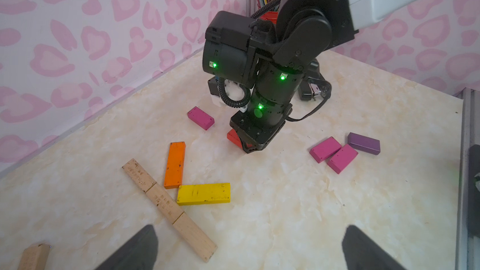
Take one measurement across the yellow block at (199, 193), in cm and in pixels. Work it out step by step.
Physical span ~ 9.0 cm
Edge pixels: (177, 195), (230, 192)
Span in pixels = sqrt((230 - 177)**2 + (195 - 192)**2) = 53 px
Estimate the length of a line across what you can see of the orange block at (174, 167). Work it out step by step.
Physical span ~ 8.7 cm
Edge pixels: (172, 188), (178, 142)
Span in pixels = sqrt((178 - 172)**2 + (188 - 142)**2) = 46 px
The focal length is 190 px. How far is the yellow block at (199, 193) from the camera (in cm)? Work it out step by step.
Depth = focal length * physical span / span in pixels = 190 * 9.0 / 53 = 32.3 cm
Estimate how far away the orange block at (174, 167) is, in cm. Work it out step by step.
Depth = focal length * physical span / span in pixels = 190 * 8.7 / 46 = 35.9 cm
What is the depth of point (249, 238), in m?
0.31
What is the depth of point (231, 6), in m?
0.69
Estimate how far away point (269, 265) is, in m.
0.29
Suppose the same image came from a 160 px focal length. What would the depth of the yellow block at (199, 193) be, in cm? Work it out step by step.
Depth = focal length * physical span / span in pixels = 160 * 9.0 / 53 = 27.2 cm
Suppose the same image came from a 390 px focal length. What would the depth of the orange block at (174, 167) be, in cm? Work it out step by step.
Depth = focal length * physical span / span in pixels = 390 * 8.7 / 46 = 73.8 cm
